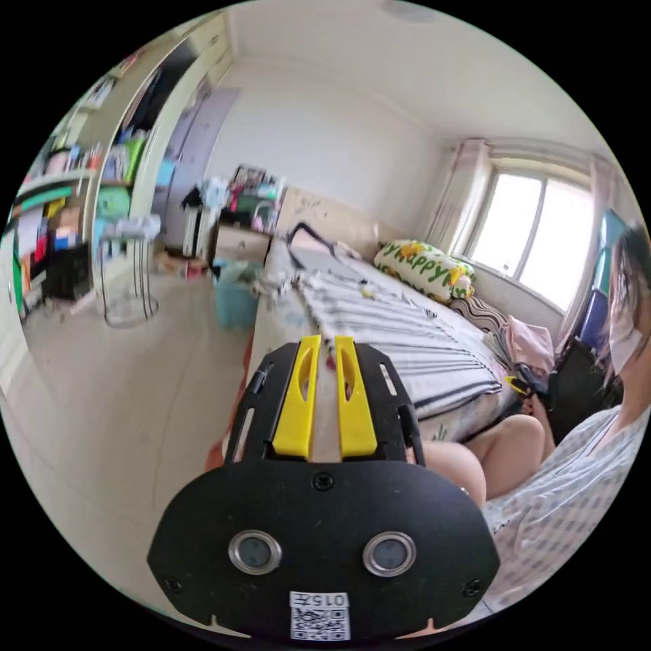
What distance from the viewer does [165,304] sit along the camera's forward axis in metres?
1.037

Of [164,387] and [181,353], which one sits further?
[181,353]

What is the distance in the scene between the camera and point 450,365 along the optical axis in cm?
41.4

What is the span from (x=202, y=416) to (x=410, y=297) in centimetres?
131.8

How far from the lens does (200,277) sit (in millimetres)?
1579

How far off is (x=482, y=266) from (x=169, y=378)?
2803mm

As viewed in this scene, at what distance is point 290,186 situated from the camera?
1.865m

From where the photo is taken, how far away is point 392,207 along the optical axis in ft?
7.586

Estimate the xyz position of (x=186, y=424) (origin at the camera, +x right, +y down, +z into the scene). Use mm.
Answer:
(-505, 327, 517)

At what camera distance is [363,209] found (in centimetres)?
225.6

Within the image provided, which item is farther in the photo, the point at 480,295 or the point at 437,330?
the point at 480,295

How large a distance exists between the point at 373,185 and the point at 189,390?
2.912 m

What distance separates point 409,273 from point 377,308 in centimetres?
153.7

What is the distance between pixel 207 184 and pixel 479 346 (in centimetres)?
235.7

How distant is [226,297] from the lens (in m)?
0.960

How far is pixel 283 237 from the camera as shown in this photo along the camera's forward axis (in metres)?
1.699

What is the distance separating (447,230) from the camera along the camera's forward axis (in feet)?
6.470

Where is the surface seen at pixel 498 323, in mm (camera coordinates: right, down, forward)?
(1472, -74, 1244)

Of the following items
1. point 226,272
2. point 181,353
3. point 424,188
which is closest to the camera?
point 181,353

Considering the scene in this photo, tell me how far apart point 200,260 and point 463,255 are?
3.103 m

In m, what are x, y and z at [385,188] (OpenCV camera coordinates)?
(0.800, -2.003, 2.142)

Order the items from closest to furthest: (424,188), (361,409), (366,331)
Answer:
1. (361,409)
2. (366,331)
3. (424,188)

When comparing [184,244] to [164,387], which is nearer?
[164,387]
